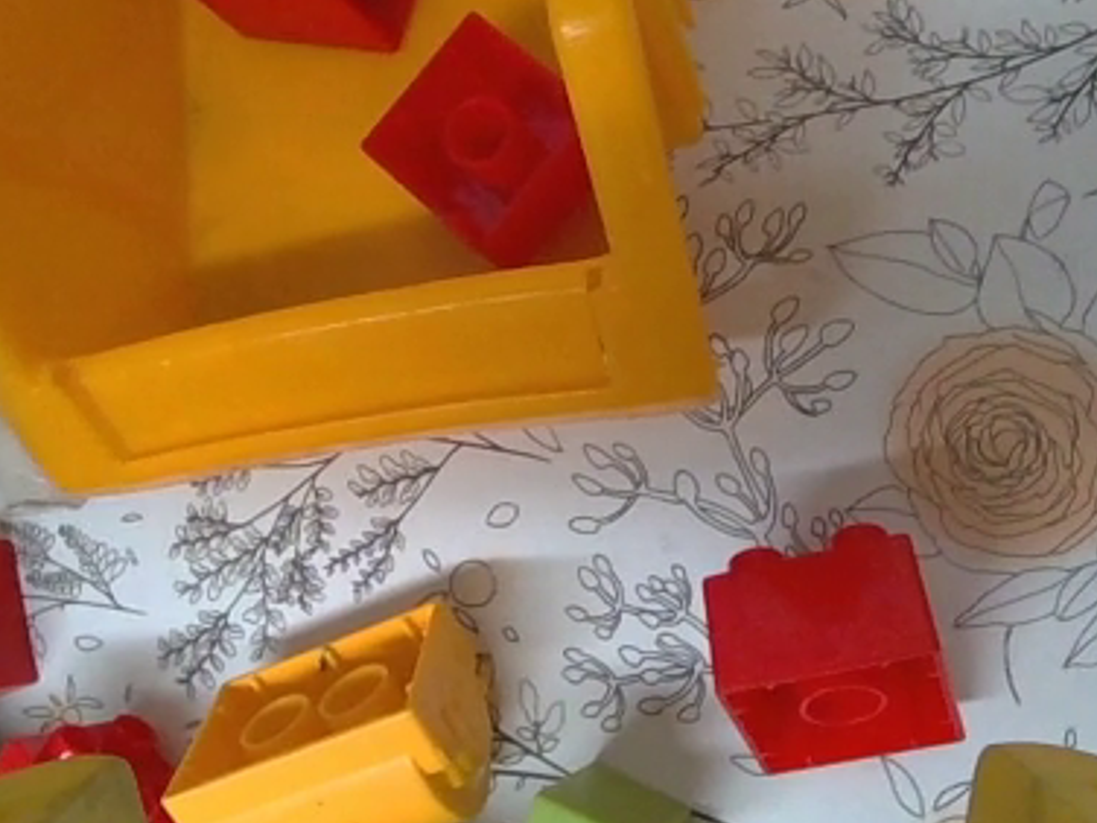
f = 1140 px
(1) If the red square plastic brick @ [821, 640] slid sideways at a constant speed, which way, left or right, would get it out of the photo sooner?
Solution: Right.
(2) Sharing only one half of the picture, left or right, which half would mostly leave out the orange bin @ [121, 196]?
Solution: Right.
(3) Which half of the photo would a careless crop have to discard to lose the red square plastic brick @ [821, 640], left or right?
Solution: Right.
